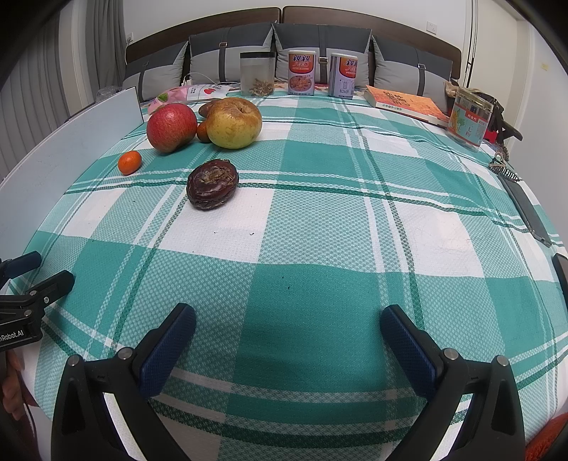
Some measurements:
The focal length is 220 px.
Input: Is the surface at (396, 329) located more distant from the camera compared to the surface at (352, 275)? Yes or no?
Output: no
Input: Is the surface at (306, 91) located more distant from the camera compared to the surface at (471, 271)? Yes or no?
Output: yes
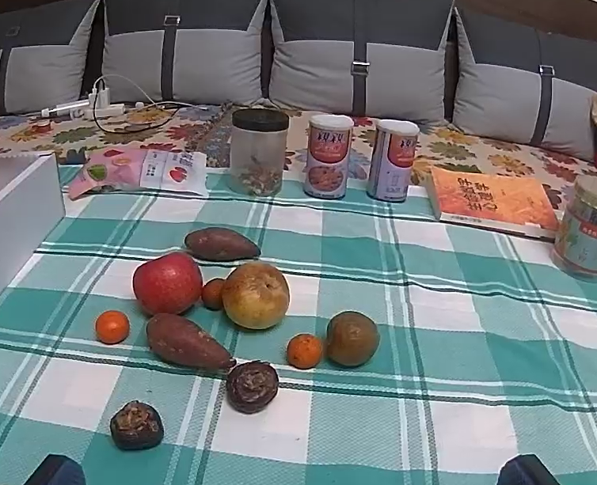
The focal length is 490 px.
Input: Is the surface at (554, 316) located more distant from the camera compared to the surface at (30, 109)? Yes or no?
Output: no
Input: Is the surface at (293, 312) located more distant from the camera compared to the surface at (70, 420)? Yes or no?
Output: yes
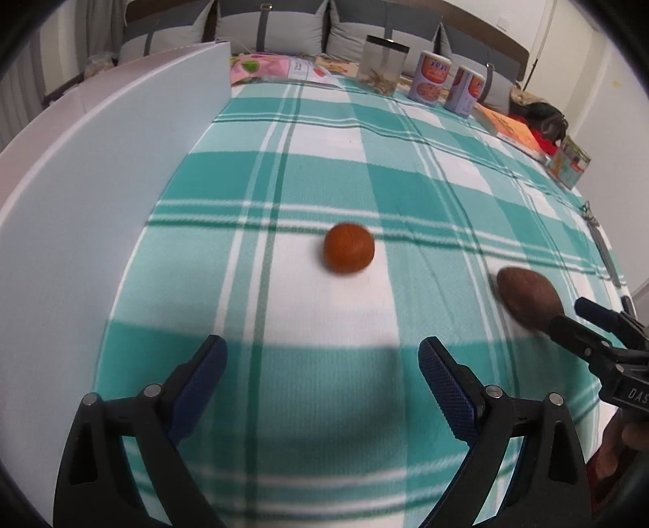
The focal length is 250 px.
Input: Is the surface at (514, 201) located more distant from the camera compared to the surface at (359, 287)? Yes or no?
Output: yes
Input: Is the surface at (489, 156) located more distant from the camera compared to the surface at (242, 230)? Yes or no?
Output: yes
